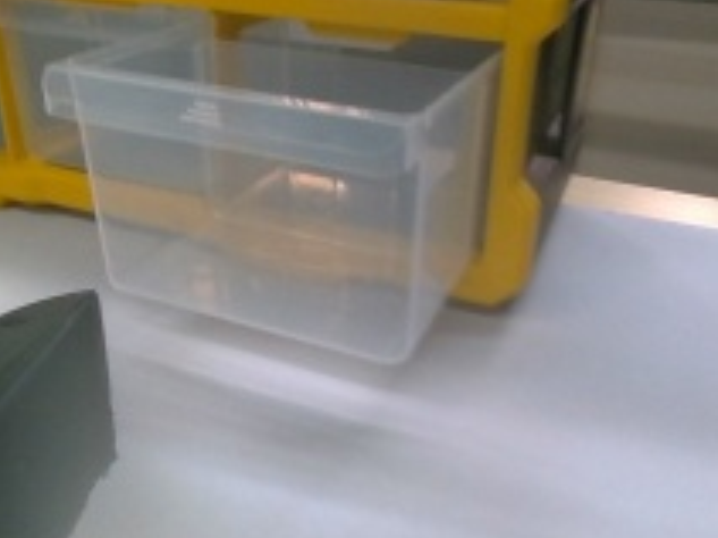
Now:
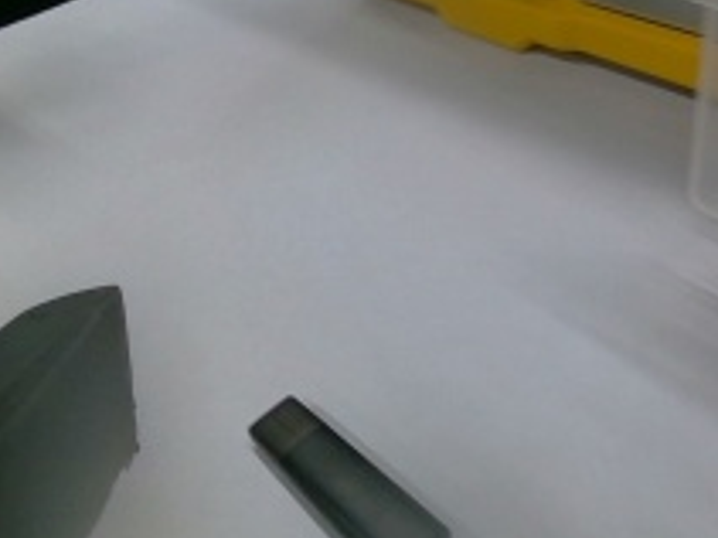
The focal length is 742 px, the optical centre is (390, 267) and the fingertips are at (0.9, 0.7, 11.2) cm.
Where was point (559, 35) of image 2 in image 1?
[26, 189]
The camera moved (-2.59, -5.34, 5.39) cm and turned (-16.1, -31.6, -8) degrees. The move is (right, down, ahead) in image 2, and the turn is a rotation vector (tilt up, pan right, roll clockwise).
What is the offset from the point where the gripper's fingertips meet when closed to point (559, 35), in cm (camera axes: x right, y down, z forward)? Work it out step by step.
In image 1: (26, 189)
Lens distortion: small
With the camera's turn undone = (26, 189) rotated by (16.1, 31.6, 8) degrees = (481, -41)
Disparity in x = 481 − 559 = -78 px
Pixels from centre = 481 − 390 = 91 px
Depth = (focal length × move right − pixels from centre × move ahead) / disparity = (742 × (-2.59) − 91 × 5.39) / (-78) = (-1921.78 − 490.49) / (-78) = -2412.27 / (-78) = 30.9 cm
Right of the camera = (x − centre x) × depth / focal length = (559 − 390) × 30.9 / 742 = 7.0 cm
Down from the camera = (y − centre y) × depth / focal length = (35 − 267) × 30.9 / 742 = -9.7 cm
Offset = (right, down, depth) − fingertips = (7.0, -9.7, 30.9) − (0.9, 0.7, 11.2) = (6.1, -10.4, 19.7) cm
Would the fingertips close on that exact spot? no
